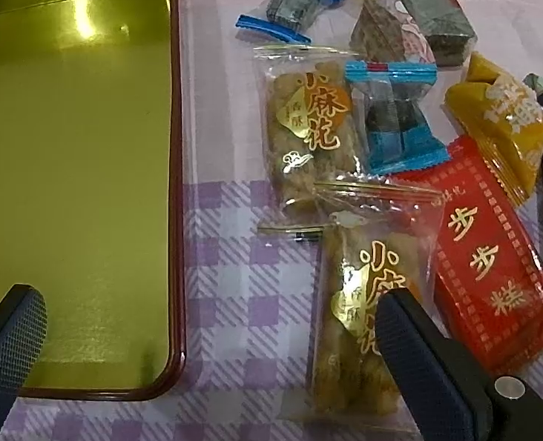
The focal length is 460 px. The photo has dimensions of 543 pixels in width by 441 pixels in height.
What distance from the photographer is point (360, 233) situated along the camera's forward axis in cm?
17.4

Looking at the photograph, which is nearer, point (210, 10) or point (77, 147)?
point (77, 147)

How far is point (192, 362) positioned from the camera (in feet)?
0.572

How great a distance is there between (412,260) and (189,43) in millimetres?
164

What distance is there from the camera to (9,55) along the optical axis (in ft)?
0.751

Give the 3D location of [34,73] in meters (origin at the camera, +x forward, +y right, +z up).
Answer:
(0.224, -0.134, 0.082)

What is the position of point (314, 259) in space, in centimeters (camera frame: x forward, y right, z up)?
(19.3, 1.8, -1.6)

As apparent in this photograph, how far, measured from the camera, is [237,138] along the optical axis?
0.702ft

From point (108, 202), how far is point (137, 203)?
0.045 feet

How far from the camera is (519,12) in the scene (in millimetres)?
257

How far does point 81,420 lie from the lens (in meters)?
0.161

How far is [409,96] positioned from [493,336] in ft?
0.361

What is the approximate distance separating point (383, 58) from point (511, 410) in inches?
6.95

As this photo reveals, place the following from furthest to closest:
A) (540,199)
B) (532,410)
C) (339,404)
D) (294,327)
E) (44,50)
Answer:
(44,50), (540,199), (294,327), (339,404), (532,410)

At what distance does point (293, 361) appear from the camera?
0.576 ft

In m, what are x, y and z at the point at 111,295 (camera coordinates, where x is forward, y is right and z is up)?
(0.182, -0.066, -0.033)

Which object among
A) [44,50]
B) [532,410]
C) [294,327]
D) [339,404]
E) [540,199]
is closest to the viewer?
[532,410]

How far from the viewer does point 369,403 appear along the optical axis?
157 millimetres

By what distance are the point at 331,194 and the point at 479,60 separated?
11.1 cm

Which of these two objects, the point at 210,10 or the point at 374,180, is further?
the point at 210,10

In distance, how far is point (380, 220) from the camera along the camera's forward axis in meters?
0.178

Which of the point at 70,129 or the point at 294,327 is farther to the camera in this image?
the point at 70,129

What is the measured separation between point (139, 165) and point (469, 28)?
7.39 inches
